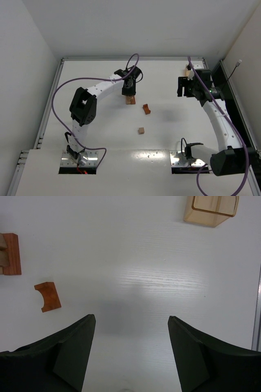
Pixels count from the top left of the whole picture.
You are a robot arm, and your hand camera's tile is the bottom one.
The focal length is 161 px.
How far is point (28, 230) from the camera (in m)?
0.353
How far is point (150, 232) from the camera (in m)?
0.349
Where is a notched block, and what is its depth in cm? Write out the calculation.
Pixel: (47, 296)
Opposite edges: (43, 282), (51, 309)
Size in pixels = √((51 − 43)² + (309 − 282)²) = 28 px
Physical size ≈ 5.9 cm
Depth = focal length × physical size / size in pixels = 161 × 5.9 / 28 = 33.9 cm
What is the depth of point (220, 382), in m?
0.063
